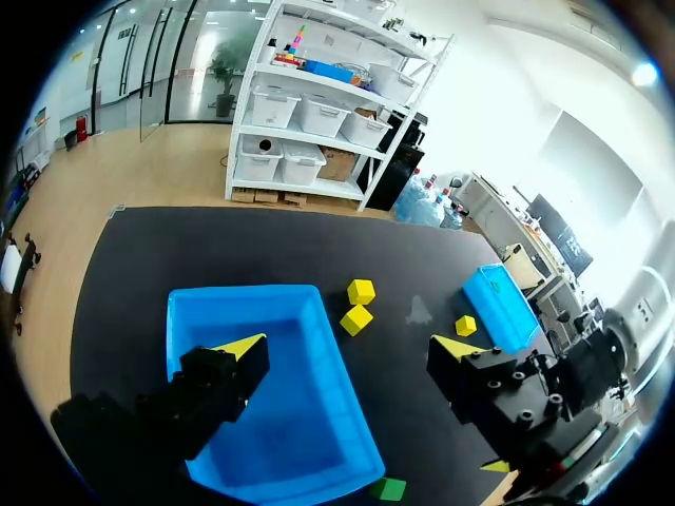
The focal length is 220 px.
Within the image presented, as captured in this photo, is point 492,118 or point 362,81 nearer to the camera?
point 362,81

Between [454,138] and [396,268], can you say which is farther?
[454,138]

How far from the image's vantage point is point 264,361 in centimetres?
10.1

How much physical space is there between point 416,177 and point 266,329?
2.014 metres

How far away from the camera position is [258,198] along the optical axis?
58.26 inches

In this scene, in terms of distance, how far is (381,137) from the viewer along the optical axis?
4.687 feet

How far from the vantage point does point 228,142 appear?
189.4 cm

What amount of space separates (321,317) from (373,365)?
12.2 centimetres

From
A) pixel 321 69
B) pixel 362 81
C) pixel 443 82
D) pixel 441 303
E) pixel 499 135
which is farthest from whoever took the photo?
pixel 499 135

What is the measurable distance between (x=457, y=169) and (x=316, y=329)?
3083 millimetres

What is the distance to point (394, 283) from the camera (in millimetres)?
417

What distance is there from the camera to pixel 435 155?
2359 millimetres

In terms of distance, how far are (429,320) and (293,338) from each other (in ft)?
0.829

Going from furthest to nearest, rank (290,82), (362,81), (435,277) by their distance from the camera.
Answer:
(290,82) > (362,81) > (435,277)

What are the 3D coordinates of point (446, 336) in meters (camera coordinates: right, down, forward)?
(0.189, 0.151, 0.375)

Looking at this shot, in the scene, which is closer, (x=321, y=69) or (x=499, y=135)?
(x=321, y=69)

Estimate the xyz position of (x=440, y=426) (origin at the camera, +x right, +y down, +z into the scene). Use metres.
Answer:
(0.142, 0.259, 0.245)

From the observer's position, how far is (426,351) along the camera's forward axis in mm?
335

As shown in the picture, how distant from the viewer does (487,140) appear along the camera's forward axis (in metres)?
2.330

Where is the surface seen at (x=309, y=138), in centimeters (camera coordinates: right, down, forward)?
(-24.2, -75.5, 125.2)

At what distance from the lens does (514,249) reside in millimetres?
1622

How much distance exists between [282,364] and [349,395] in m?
0.098

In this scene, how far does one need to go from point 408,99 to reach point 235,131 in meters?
1.160
